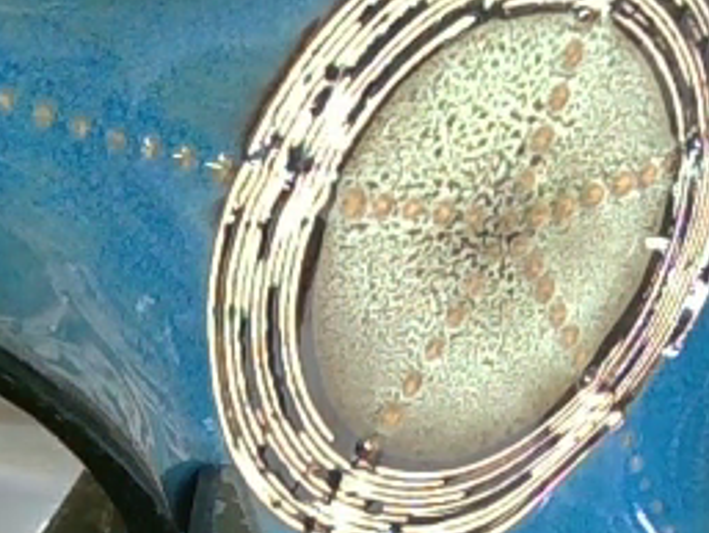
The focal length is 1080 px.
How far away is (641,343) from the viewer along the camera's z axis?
0.198m

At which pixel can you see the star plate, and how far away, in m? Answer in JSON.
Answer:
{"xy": [517, 238], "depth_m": 0.172}

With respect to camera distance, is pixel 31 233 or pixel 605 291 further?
pixel 605 291

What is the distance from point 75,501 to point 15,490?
84 mm

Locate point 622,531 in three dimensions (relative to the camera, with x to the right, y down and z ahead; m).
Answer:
(0.049, 0.049, 0.205)

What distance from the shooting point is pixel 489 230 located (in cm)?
16.8

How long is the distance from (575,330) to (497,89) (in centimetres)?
4.9

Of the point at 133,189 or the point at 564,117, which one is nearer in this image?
the point at 133,189

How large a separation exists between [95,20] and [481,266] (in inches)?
2.96

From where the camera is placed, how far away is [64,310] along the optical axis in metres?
0.125

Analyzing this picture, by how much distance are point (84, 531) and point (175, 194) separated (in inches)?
1.76

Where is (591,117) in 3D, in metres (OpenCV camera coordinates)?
(0.036, -0.023, 0.171)

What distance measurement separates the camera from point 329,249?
0.151 metres

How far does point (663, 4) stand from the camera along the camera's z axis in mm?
170

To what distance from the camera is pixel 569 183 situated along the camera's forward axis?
0.174 m

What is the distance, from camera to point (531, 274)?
0.579 feet

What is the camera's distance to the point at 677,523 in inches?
8.20

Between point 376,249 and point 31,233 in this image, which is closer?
point 31,233
